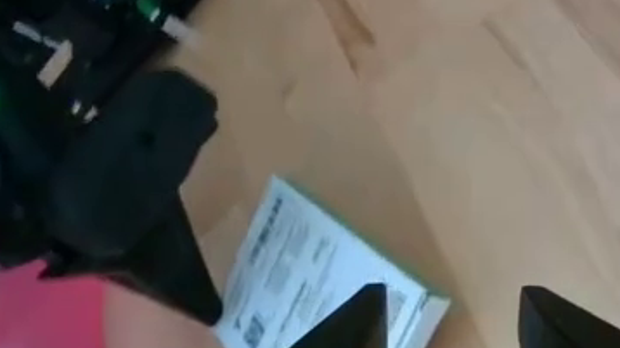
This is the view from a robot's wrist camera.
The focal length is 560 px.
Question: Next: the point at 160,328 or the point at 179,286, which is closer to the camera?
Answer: point at 179,286

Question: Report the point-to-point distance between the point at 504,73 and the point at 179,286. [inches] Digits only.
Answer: 6.9

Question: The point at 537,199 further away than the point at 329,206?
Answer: No.

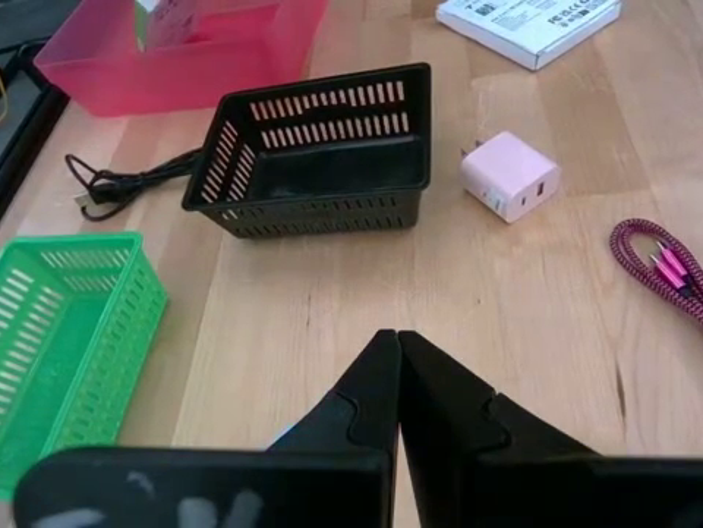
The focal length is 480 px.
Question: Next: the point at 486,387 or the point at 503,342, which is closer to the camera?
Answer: point at 486,387

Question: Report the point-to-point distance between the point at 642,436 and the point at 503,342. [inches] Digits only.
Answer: 2.9

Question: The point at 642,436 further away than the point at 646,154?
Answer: No.

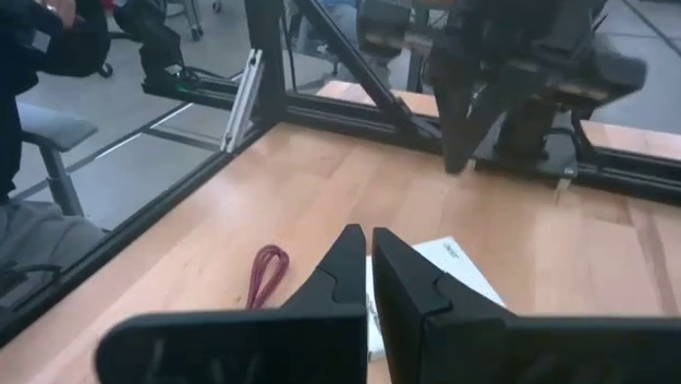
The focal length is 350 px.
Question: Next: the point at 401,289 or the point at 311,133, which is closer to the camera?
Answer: point at 401,289

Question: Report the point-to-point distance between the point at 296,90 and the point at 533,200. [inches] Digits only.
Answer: 14.9

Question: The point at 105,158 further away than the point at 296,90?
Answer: Yes.

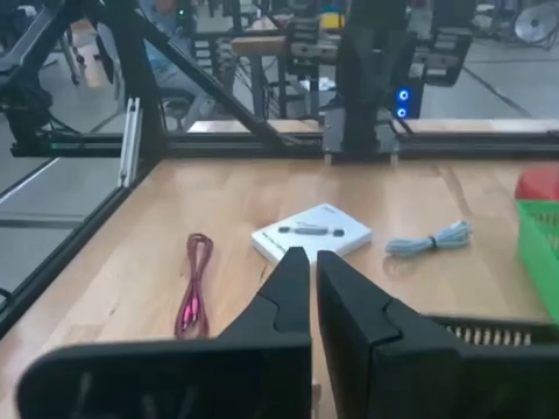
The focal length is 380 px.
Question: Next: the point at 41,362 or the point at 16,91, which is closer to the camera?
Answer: point at 41,362

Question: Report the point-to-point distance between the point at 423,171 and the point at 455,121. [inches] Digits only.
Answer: 9.6

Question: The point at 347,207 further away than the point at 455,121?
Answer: No.

